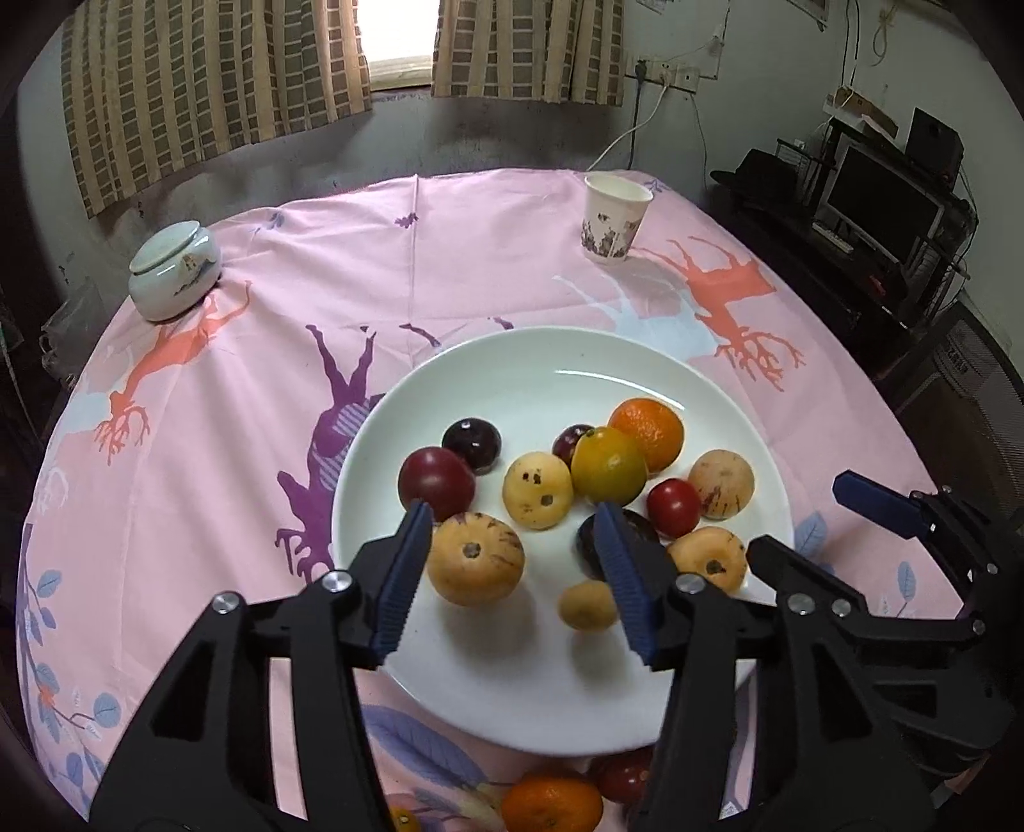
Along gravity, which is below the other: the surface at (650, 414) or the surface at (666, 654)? the surface at (650, 414)
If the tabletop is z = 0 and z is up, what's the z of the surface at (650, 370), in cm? 1.9 centimeters
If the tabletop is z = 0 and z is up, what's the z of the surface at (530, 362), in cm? 1.6 centimeters
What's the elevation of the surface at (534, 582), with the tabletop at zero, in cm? 0.0 centimeters
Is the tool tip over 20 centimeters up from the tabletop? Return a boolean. false
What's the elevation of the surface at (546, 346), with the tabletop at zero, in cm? 2.1 centimeters
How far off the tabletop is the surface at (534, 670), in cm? 0.0 centimeters
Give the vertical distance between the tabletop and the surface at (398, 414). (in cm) 2.5 centimeters
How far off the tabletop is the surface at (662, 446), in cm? 3.4 centimeters
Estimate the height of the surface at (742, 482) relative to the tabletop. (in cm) 3.3 centimeters
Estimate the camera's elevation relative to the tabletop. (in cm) 20.7 centimeters
